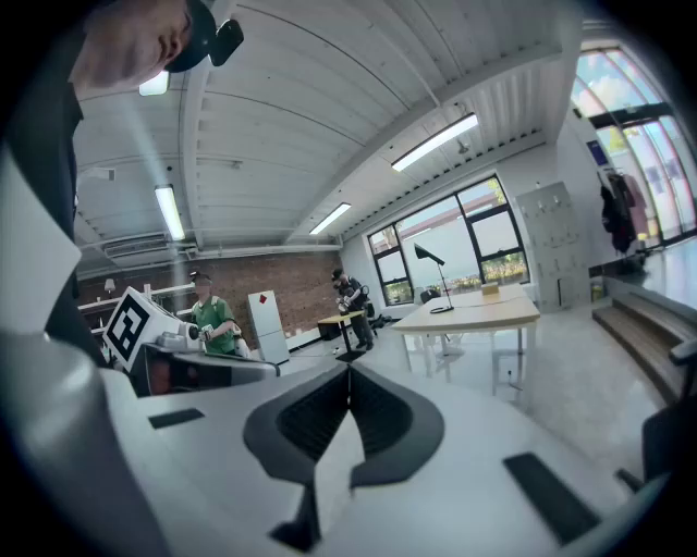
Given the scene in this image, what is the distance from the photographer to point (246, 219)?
8.745 feet

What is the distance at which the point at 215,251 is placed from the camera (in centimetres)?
271.7

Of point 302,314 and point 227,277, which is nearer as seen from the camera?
point 227,277

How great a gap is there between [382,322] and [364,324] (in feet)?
4.45

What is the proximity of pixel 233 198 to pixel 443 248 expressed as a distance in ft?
13.36

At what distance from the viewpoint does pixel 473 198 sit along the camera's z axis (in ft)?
8.77

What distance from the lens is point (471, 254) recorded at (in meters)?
2.92

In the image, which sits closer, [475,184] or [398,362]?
[398,362]

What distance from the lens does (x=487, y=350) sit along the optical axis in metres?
1.55

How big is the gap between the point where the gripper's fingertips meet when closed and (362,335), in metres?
3.02

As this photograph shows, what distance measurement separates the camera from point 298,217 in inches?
126.92

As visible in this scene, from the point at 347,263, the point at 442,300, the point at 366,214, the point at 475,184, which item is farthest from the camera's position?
the point at 347,263

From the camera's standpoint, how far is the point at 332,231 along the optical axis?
179.55 inches

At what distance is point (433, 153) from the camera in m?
2.05

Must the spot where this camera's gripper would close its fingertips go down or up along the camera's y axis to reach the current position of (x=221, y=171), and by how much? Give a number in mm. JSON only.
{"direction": "up", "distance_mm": 1406}

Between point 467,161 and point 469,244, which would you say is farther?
point 469,244

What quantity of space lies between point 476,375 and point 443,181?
10.908 ft

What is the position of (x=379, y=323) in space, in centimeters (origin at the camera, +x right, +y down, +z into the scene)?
(72.3, 103.6, 407.9)

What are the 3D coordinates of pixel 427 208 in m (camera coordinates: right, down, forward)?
(1.764, -1.734, 3.402)

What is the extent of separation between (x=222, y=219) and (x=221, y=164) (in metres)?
1.30

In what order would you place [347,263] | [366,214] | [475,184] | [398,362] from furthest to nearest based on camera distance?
1. [347,263]
2. [366,214]
3. [475,184]
4. [398,362]

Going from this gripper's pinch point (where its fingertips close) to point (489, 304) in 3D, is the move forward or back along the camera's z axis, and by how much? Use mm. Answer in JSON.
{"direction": "forward", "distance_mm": 896}

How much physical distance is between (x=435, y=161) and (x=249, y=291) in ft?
14.74

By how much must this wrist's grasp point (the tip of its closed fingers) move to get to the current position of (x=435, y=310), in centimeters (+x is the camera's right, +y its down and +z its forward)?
(73.4, 18.6, 121.6)

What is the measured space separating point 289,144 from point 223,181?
1.00 meters

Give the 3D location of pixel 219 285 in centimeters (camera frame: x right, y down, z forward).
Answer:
(-279.8, 5.1, 294.0)

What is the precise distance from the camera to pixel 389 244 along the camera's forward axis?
430.0cm
